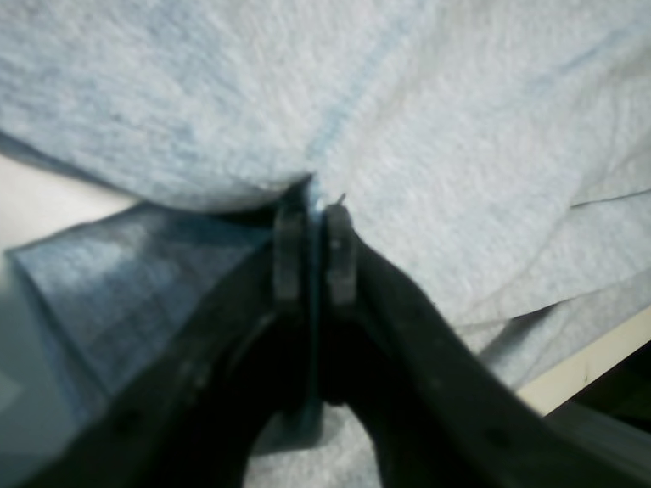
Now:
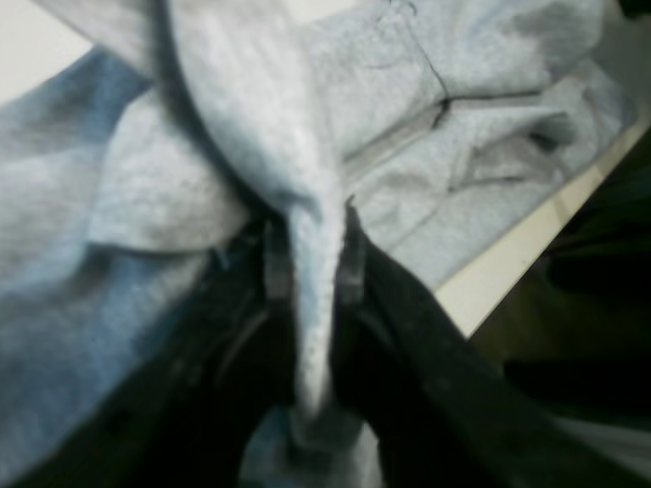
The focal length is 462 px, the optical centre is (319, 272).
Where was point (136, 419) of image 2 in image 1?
on the gripper
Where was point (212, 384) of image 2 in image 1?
on the gripper
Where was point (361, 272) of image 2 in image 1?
on the gripper
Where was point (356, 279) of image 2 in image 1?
on the gripper
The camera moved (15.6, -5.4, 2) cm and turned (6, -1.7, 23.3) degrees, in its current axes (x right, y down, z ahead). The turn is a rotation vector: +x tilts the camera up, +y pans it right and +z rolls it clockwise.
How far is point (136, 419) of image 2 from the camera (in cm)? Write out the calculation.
Same point in image 1: it moves with the camera, so can't triangulate
Depth by eye ≈ 6.2 cm
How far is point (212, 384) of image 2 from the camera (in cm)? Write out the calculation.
Same point in image 1: it moves with the camera, so can't triangulate
Depth by eye ≈ 7.1 cm
